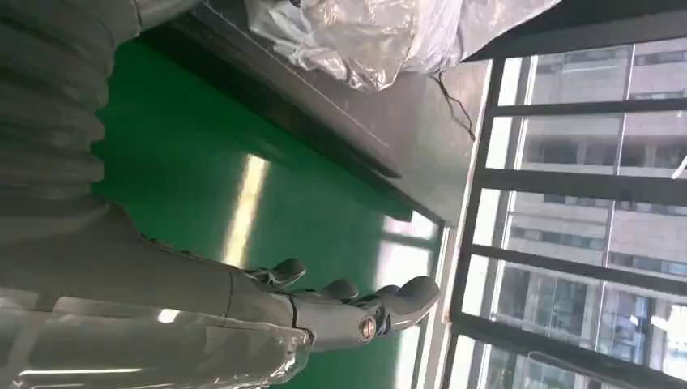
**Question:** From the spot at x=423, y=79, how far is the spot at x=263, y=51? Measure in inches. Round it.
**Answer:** 10

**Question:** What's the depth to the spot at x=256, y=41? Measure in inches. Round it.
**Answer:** 9

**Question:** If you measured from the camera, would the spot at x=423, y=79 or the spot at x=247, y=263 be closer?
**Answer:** spot at x=247, y=263

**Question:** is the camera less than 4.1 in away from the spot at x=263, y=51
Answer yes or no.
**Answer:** No

